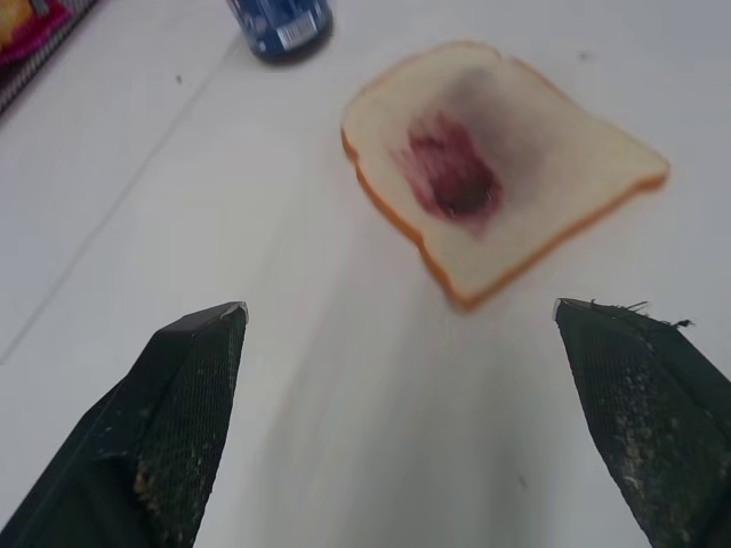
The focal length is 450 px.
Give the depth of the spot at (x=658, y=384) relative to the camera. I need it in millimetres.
69 mm.
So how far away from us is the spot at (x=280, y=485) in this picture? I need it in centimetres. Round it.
17 cm.
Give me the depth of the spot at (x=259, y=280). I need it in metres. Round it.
0.22 m.
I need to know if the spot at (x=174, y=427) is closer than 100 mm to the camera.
Yep.
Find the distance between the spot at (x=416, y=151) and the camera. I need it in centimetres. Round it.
21 cm.
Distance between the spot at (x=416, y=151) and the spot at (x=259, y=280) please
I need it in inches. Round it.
4 in.
